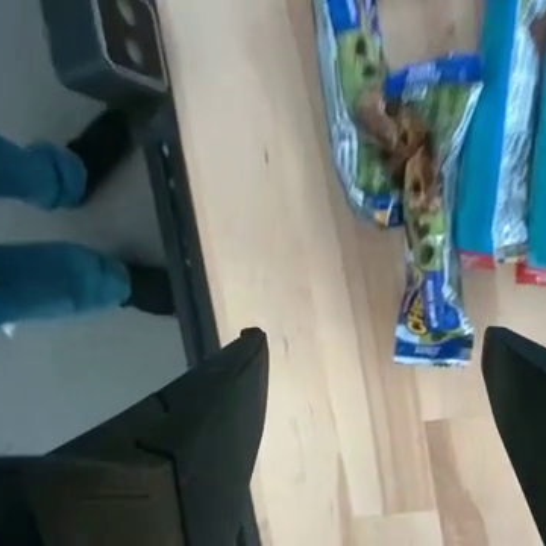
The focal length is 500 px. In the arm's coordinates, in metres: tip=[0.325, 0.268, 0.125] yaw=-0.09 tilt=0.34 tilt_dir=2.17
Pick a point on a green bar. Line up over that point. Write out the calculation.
Green bar: pixel (426, 228)
Spot straight below the gripper: (421, 290)
Gap right in the picture ≈ 0.003 m
Gap up in the picture ≈ 0.026 m
Picture right, in the arm's axes = (cos(yaw), sin(yaw)) = (cos(-0.09), sin(-0.09)) = (0.996, -0.090)
Picture up, in the arm's axes = (-sin(yaw), cos(yaw)) = (0.090, 0.996)
Move = gap right · picture right + gap up · picture up = 0.003 · (0.996, -0.090) + 0.026 · (0.090, 0.996) = (0.005, 0.026) m
Target = tip + move = (0.325, 0.268) + (0.005, 0.026) = (0.330, 0.294) m
Distance to move = √(0.005² + 0.026²) = 0.026 m
Lined up before the move (within 0.02 m)? 0.026 ≥ 0.02, so no
